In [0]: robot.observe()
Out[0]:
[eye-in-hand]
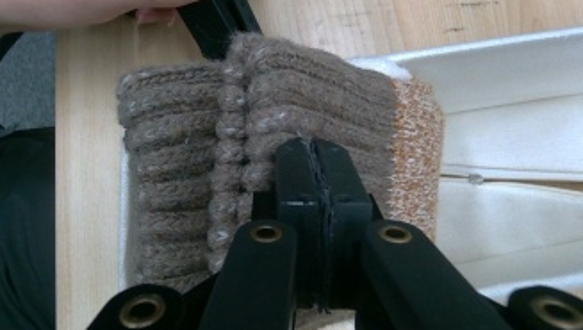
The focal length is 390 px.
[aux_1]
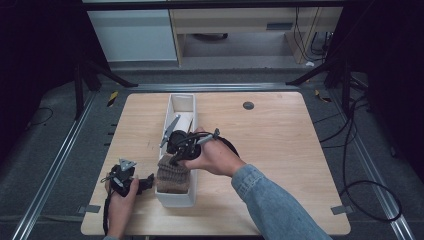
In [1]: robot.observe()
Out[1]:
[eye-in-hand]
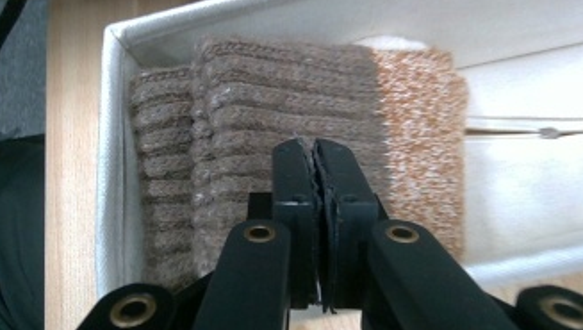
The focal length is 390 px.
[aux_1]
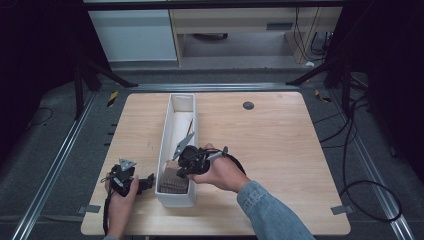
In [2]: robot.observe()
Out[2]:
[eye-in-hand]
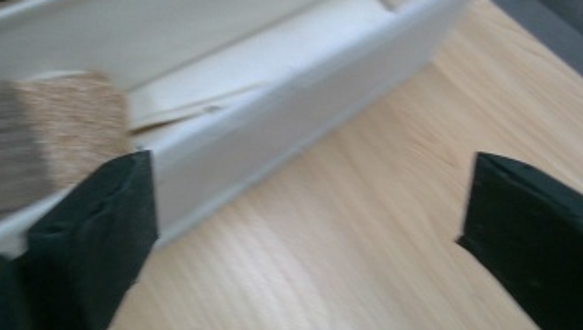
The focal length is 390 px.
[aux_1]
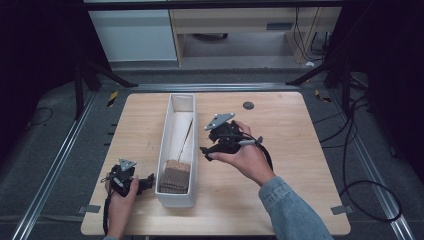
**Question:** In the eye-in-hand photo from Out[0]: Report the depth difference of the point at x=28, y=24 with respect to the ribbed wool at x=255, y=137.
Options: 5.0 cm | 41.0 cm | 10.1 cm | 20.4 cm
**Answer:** 10.1 cm

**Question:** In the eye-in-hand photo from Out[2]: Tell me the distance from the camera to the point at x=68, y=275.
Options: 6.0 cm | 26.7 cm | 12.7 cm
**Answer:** 6.0 cm

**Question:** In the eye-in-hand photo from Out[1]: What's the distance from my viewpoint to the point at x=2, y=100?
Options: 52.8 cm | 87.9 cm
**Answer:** 87.9 cm

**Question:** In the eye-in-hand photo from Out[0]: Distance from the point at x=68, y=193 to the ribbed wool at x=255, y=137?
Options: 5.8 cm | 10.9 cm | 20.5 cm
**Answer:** 20.5 cm

